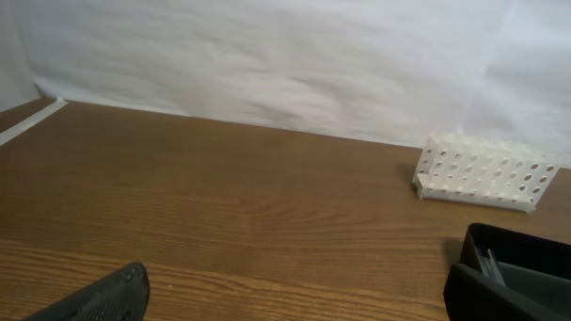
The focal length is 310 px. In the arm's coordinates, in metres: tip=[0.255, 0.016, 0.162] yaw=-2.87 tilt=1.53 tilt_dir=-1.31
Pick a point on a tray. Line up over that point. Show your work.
Tray: pixel (536, 247)
Spot straight below the gripper: below the picture
Gap right in the picture ≈ 0.282 m
Gap up in the picture ≈ 0.210 m
Picture right, in the arm's axes = (cos(yaw), sin(yaw)) = (cos(-2.87), sin(-2.87)) = (-0.963, -0.268)
Picture up, in the arm's axes = (-sin(yaw), cos(yaw)) = (0.268, -0.963)
Move = gap right * picture right + gap up * picture up = 0.282 * (-0.963, -0.268) + 0.210 * (0.268, -0.963) = (-0.215, -0.278) m
New position = tip + move = (0.255, 0.016) + (-0.215, -0.278) = (0.040, -0.262) m
Length of the move = sqrt((-0.215)^2 + (-0.278)^2) = 0.351 m
Lined up before the move (within 0.02 m)? 0.351 >= 0.02, so no
